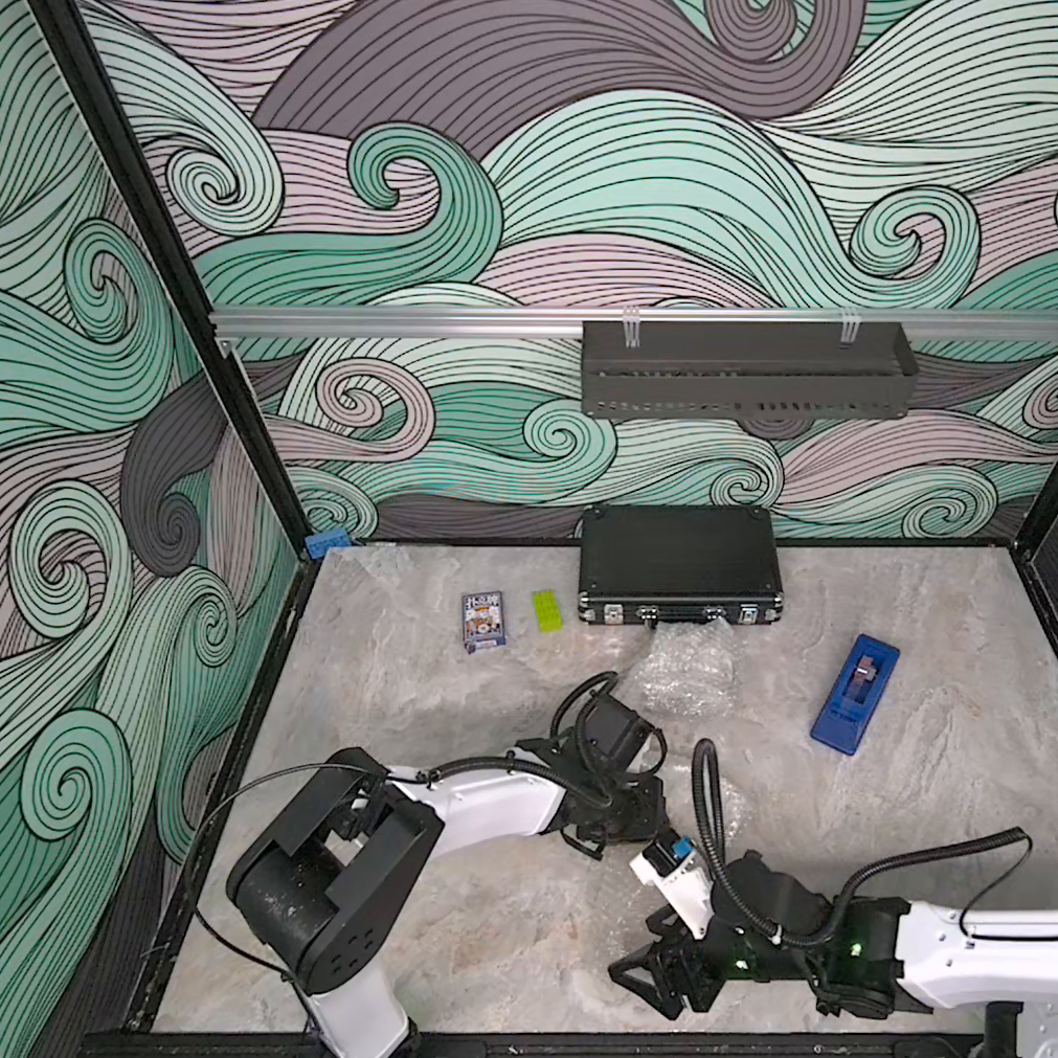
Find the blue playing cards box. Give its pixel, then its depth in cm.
(482, 614), 112.0 cm
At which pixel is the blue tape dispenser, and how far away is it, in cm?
(863, 679), 99.8 cm
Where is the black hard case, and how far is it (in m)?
(654, 564), 1.146 m
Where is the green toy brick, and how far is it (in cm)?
(548, 609), 113.9 cm
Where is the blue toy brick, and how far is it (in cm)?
(318, 544), 124.6 cm
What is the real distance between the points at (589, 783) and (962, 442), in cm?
80.8
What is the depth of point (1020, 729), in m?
1.02
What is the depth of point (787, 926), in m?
0.58
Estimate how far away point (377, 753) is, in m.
0.99
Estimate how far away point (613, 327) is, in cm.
94.4
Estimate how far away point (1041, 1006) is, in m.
0.63
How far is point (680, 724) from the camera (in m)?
1.02
